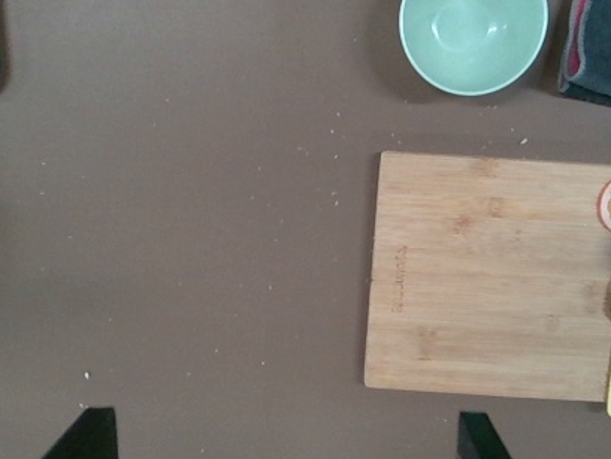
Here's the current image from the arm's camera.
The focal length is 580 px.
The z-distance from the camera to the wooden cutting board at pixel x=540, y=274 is fifty-four centimetres.
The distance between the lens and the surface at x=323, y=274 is fifty-eight centimetres.
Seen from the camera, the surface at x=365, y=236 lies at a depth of fifty-six centimetres.
